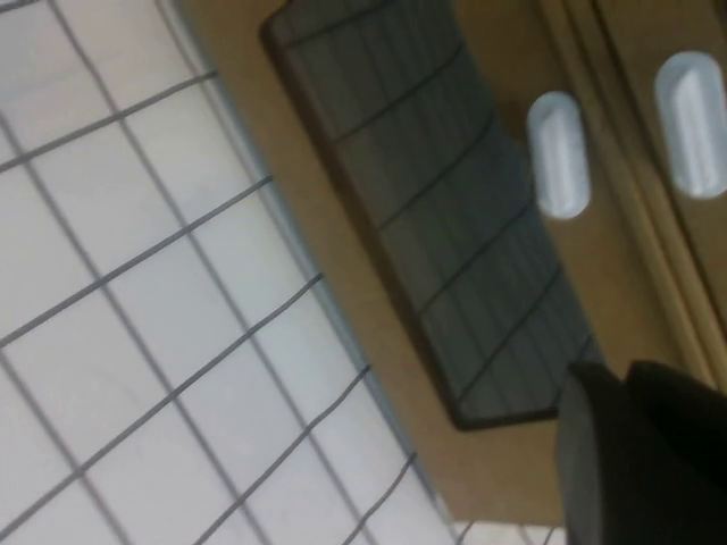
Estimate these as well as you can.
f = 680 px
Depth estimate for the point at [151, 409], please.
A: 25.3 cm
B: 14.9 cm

A

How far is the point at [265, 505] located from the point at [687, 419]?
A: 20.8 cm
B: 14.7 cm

A

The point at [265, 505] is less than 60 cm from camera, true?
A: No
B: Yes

B

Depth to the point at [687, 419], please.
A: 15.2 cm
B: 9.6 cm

B

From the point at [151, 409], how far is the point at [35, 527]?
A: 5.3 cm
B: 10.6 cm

A

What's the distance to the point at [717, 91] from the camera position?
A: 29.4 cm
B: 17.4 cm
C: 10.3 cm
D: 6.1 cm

B

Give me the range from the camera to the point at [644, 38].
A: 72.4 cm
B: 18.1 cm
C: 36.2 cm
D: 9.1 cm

B

